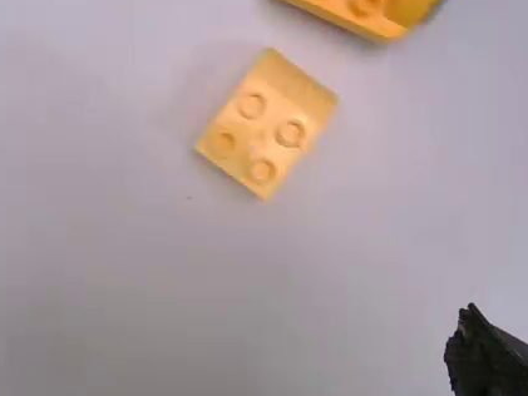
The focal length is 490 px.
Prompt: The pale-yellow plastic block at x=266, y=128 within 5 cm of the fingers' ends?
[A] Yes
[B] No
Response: B

